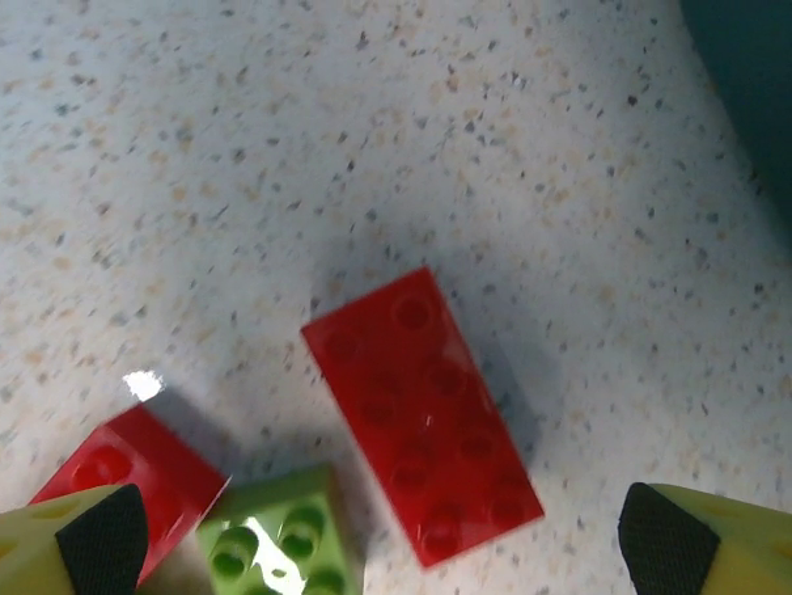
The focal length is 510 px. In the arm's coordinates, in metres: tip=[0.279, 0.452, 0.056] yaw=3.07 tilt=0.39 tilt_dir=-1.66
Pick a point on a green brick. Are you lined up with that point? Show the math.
Green brick: at (275, 552)
Spot straight below the gripper: (381, 468)
Offset right in the image ≈ -0.025 m
Offset up in the image ≈ -0.020 m
Image right, in the arm's axes = (cos(yaw), sin(yaw)) = (cos(3.07), sin(3.07)) = (-0.997, 0.072)
Image up, in the arm's axes = (-sin(yaw), cos(yaw)) = (-0.072, -0.997)
Move = offset right × image right + offset up × image up = -0.025 × (-0.997, 0.072) + (-0.020) × (-0.072, -0.997) = (0.026, 0.018) m
Goal = tip + move = (0.279, 0.452) + (0.026, 0.018) = (0.305, 0.470) m
Length of the move = √(0.026² + 0.018²) = 0.032 m
Lined up (within 0.02 m)? 0.032 ≥ 0.02, so no
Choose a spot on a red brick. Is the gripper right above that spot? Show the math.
Red brick: at (422, 414)
Spot straight below the gripper: (381, 468)
Offset right in the image ≈ 0.009 m
Offset up in the image ≈ 0.012 m
Image right, in the arm's axes = (cos(yaw), sin(yaw)) = (cos(3.07), sin(3.07)) = (-0.997, 0.072)
Image up, in the arm's axes = (-sin(yaw), cos(yaw)) = (-0.072, -0.997)
Move = offset right × image right + offset up × image up = 0.009 × (-0.997, 0.072) + 0.012 × (-0.072, -0.997) = (-0.010, -0.011) m
Goal = tip + move = (0.279, 0.452) + (-0.010, -0.011) = (0.269, 0.441) m
Length of the move = √((-0.010)² + (-0.011)²) = 0.015 m
Lined up (within 0.02 m)? 0.015 < 0.02, so yes
